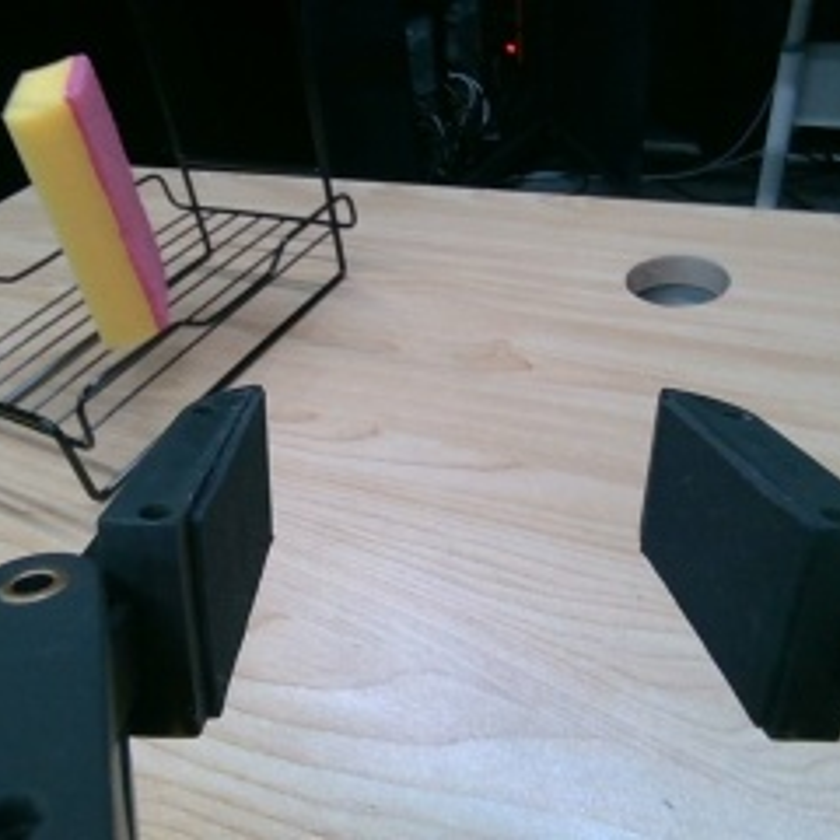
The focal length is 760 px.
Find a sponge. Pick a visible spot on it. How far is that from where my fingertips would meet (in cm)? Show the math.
Where the fingertips would meet: at (457, 464), depth: about 11.2 cm
Sponge: at (57, 113), depth: about 28.5 cm
Ahead = object depth - fingertip depth = 28.5 - 11.2 = 17.3 cm
Right of the fingertips: about -13.7 cm
Down from the fingertips: about -12.2 cm
Total distance = sqrt(ahead^2 + right^2 + down^2) = sqrt(17.3^2 + (-13.7)^2 + (-12.2)^2) = 25.2 cm
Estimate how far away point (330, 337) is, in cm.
39.2
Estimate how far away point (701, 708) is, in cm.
21.4
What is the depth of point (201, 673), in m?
0.075
